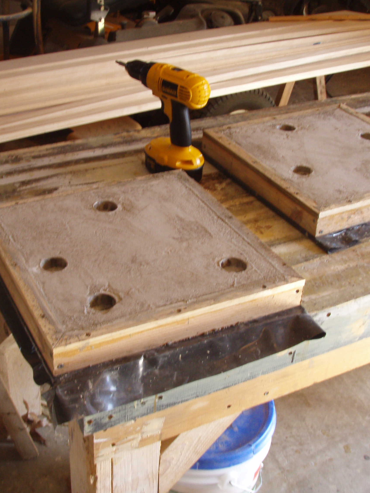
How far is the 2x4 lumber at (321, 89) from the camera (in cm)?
277.0
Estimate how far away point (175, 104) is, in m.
1.259
